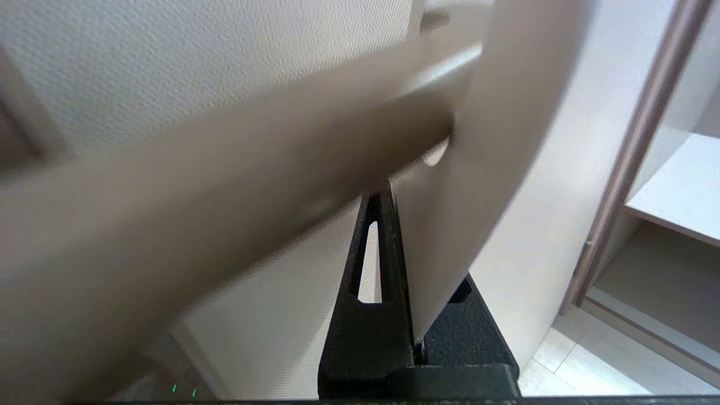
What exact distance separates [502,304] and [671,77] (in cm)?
49.2

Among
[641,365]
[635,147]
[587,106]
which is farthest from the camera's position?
[641,365]

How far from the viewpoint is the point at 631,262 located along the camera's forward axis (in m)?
1.042

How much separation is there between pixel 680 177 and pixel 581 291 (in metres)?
0.365

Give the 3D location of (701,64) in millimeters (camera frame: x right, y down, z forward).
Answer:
(631, -267, 675)

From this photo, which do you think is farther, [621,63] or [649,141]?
[649,141]

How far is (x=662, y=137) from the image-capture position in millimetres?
748

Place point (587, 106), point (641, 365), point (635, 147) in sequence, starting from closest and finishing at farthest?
point (587, 106)
point (635, 147)
point (641, 365)

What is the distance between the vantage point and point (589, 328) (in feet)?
3.212

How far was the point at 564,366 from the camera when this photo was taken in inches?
36.37

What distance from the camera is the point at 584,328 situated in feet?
3.218

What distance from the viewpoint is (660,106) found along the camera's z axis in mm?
653

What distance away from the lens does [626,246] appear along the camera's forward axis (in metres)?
1.071

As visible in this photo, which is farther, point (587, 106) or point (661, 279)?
point (661, 279)

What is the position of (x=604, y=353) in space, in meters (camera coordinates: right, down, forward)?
(0.626, 0.372, 0.932)

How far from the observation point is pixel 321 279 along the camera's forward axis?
22.6 cm

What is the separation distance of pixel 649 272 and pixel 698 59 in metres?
0.609

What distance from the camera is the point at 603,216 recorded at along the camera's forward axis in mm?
815

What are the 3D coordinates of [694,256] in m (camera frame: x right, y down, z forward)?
(0.940, 0.134, 1.021)

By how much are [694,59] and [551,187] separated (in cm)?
42.0

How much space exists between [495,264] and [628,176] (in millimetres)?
497

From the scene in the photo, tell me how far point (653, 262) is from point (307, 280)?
46.72 inches

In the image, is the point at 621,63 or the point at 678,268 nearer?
the point at 621,63
